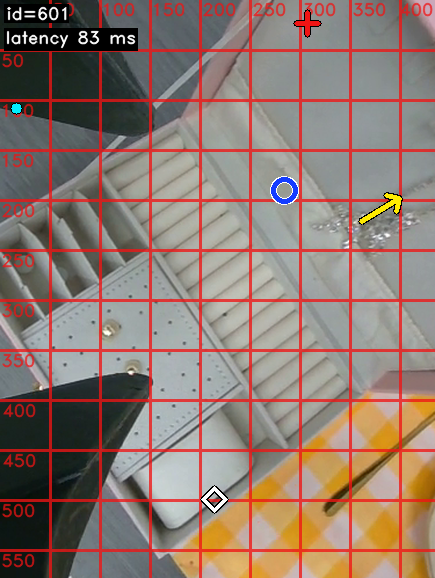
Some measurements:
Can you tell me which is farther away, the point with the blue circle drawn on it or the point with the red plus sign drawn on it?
The point with the blue circle drawn on it.
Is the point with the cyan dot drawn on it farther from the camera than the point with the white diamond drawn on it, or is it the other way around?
The point with the white diamond drawn on it.
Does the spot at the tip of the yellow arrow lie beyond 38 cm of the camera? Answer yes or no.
No.
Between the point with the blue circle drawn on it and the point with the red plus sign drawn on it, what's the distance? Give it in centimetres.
9.9 cm.
